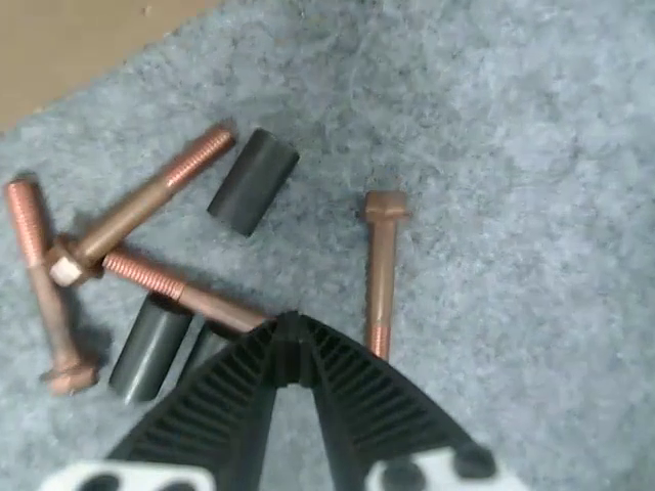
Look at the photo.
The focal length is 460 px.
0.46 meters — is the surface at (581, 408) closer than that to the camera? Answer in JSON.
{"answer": true}
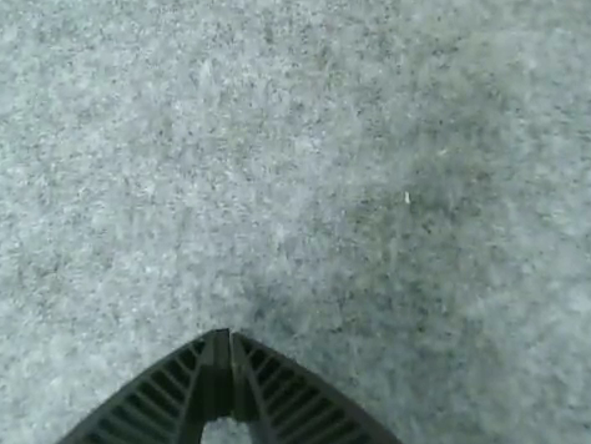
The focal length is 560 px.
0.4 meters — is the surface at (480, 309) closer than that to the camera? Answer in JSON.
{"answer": true}
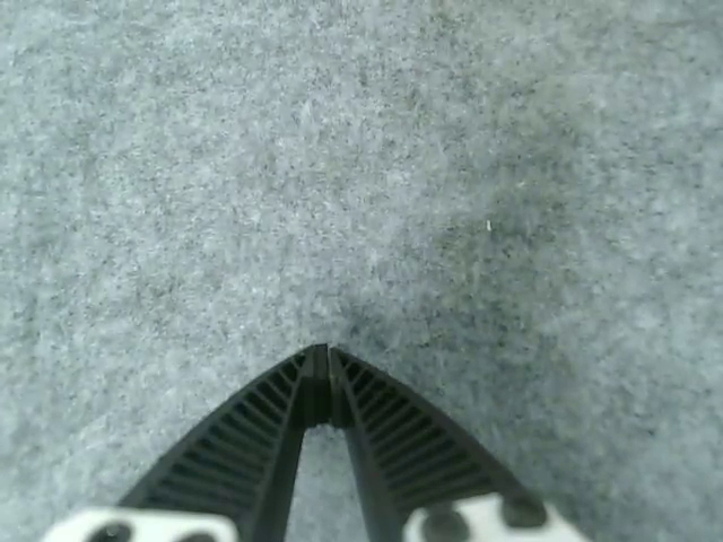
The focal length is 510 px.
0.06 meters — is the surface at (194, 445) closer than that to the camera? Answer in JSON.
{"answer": false}
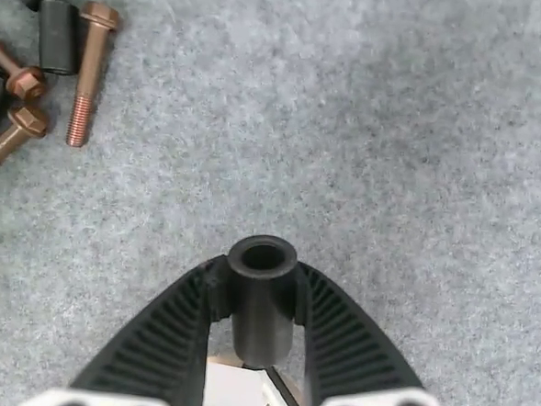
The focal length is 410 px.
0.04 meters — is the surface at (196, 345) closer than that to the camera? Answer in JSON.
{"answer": false}
